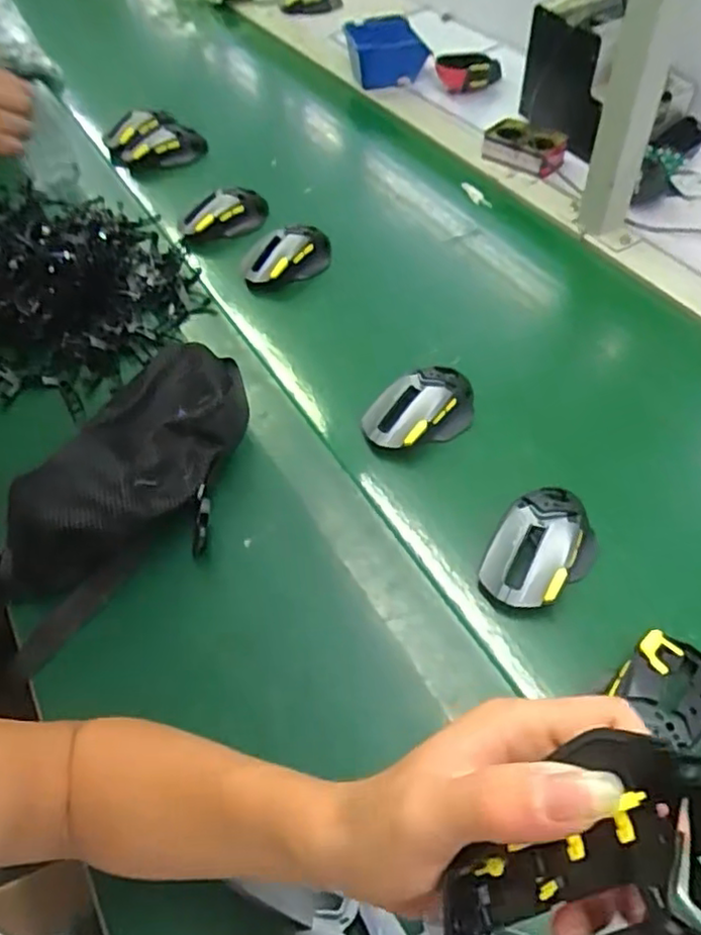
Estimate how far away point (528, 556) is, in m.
0.51
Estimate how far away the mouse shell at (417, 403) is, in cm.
62.4
